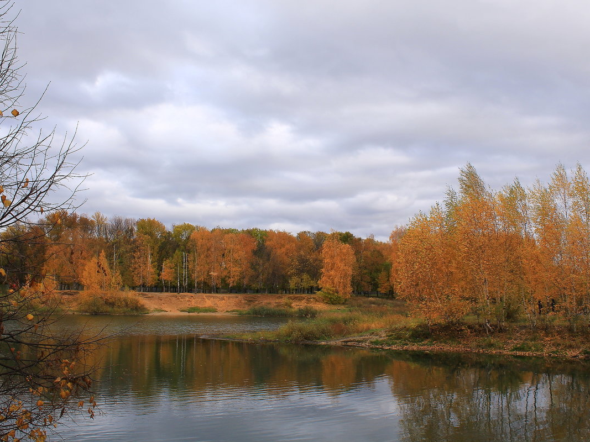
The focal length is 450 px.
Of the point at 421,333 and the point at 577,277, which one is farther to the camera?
the point at 421,333

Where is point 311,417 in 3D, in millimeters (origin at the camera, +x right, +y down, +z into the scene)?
(481, 5849, 13477)

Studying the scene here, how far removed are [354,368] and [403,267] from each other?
33.0 ft

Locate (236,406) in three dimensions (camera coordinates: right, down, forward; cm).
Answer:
(-191, 609, 1488)

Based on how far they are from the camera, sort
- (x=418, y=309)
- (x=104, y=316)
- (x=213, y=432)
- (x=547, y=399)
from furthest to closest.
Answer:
(x=104, y=316), (x=418, y=309), (x=547, y=399), (x=213, y=432)

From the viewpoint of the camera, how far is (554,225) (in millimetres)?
28304

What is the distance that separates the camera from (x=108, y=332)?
118 feet

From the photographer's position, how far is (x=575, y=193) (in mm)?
32237

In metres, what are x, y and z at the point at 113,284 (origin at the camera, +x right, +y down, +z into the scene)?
(-24.00, 8.39, 60.47)

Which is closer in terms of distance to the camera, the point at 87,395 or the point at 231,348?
the point at 87,395

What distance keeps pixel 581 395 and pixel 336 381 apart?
352 inches

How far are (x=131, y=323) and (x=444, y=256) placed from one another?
32.3m

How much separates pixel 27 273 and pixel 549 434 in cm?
1210

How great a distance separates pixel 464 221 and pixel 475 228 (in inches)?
32.4

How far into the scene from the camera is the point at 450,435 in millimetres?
11337

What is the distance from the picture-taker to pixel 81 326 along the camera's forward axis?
124 ft

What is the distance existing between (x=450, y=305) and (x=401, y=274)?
12.3 feet

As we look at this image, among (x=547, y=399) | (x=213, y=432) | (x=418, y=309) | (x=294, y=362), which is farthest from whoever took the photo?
(x=418, y=309)

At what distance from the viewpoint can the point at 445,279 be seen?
29437 mm

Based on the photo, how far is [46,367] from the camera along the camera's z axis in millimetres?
5220

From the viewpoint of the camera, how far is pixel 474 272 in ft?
94.8

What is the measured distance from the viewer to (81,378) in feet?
16.9

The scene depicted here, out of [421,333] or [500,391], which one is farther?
[421,333]
